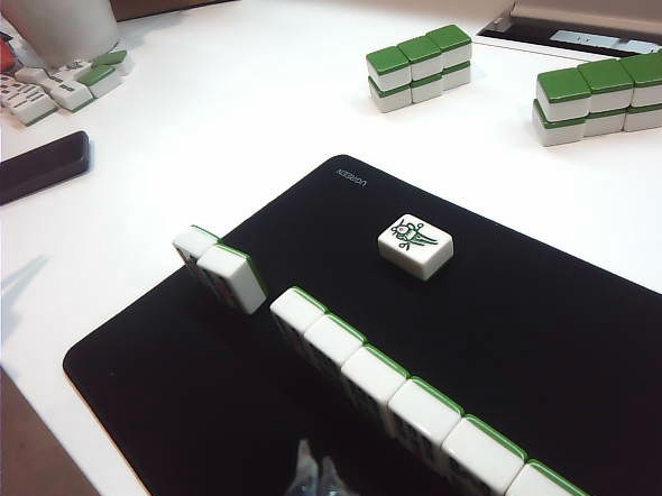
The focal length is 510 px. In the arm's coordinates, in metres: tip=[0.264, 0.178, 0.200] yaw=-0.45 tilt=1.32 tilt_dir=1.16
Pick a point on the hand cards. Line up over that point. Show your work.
Hand cards: at (383, 392)
Where the gripper would land: below the picture
Offset right in the picture: about -0.007 m
Offset up in the picture: about 0.092 m
Picture right, in the arm's axes = (cos(yaw), sin(yaw)) = (cos(-0.45), sin(-0.45)) = (0.900, -0.435)
Picture up, in the arm's axes = (-sin(yaw), cos(yaw)) = (0.435, 0.900)
Move = offset right * picture right + offset up * picture up = -0.007 * (0.900, -0.435) + 0.092 * (0.435, 0.900) = (0.034, 0.086) m
Target = tip + move = (0.264, 0.178) + (0.034, 0.086) = (0.298, 0.264) m
Distance to move = sqrt(0.034^2 + 0.086^2) = 0.092 m
Already lined up (within 0.02 m)? 0.092 >= 0.02, so no
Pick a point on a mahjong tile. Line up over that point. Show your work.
Mahjong tile: at (416, 244)
Where the gripper would land: below the picture
Offset right in the picture: about 0.015 m
Offset up in the picture: about 0.215 m
Picture right, in the arm's axes = (cos(yaw), sin(yaw)) = (cos(-0.45), sin(-0.45)) = (0.900, -0.435)
Picture up, in the arm's axes = (-sin(yaw), cos(yaw)) = (0.435, 0.900)
Move = offset right * picture right + offset up * picture up = 0.015 * (0.900, -0.435) + 0.215 * (0.435, 0.900) = (0.107, 0.187) m
Target = tip + move = (0.264, 0.178) + (0.107, 0.187) = (0.371, 0.365) m
Distance to move = sqrt(0.107^2 + 0.187^2) = 0.215 m
Already lined up (within 0.02 m)? 0.215 >= 0.02, so no
